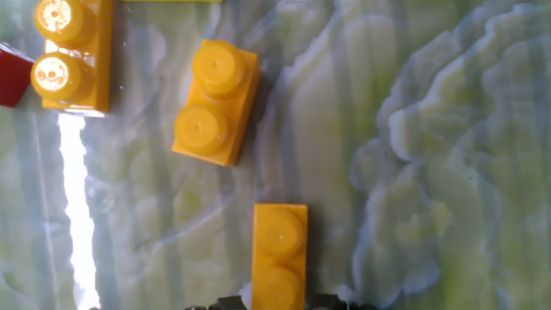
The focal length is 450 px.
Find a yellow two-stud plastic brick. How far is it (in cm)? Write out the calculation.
Position in the image: (279, 258)
Edges: (253, 261), (306, 263)
Span in pixels = √((306 − 253)² + (263 − 261)²) = 53 px
True span ≈ 2.9 cm
Distance from the camera = focal length × true span / span in pixels = 450 × 2.9 / 53 = 24.6 cm
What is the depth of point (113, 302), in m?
0.28
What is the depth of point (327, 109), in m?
0.28
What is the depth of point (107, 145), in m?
0.28
